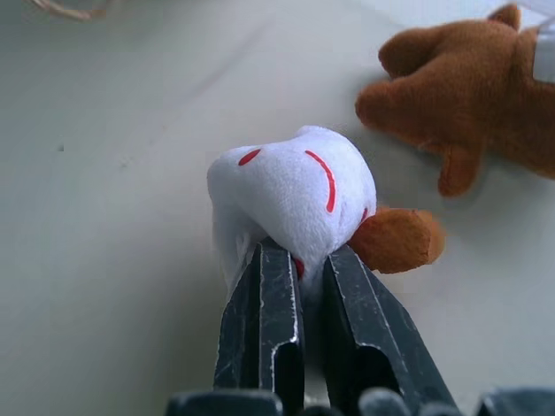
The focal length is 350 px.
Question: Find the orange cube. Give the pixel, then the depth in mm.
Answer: Not in this picture.

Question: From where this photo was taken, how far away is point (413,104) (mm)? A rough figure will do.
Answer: 159

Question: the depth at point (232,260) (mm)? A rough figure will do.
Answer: 103

